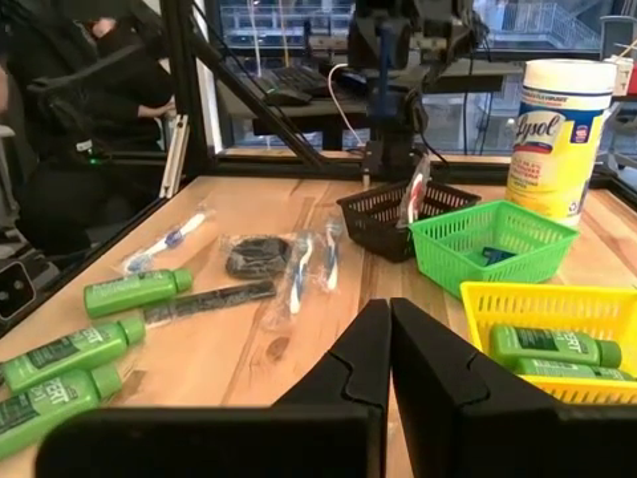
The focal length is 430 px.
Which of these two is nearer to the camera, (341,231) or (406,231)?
(406,231)

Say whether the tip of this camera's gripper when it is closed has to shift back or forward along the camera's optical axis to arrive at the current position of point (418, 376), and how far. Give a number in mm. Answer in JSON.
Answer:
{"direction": "back", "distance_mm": 34}

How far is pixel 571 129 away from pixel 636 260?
0.181 m

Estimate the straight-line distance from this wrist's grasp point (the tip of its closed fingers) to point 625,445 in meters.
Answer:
0.075

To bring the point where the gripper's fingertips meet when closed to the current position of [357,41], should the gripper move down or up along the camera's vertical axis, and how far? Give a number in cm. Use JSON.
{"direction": "up", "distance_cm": 25.0}

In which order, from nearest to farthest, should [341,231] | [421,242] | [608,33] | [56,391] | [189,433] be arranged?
1. [189,433]
2. [56,391]
3. [421,242]
4. [341,231]
5. [608,33]

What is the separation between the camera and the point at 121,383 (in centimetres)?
33.9

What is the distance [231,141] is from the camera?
3.012 ft

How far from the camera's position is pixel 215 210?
2.185ft

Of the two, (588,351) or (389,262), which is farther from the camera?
(389,262)

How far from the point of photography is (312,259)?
0.506 m

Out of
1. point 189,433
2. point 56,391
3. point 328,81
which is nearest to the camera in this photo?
point 189,433

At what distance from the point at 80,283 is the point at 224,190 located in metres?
0.304

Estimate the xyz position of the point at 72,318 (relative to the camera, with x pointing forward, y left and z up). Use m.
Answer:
(0.431, 0.236, -0.076)

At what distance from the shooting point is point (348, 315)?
420 millimetres

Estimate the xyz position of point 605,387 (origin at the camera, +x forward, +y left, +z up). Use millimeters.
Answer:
(263, -187, -97)

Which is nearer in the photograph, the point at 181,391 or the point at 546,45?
the point at 181,391

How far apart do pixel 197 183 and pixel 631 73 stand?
2.285 meters

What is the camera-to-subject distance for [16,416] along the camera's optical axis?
29.6cm

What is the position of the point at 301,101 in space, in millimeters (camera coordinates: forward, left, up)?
(1081, 39, 344)

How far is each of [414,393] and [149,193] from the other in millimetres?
815

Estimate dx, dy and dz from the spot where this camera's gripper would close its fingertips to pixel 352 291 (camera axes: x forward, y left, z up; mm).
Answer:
(347, -17, -37)

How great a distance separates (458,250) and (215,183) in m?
0.456

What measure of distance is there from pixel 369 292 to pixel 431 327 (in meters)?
0.374

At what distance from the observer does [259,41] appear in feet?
10.896

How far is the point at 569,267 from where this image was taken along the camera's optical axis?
0.485 metres

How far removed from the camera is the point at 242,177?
0.804m
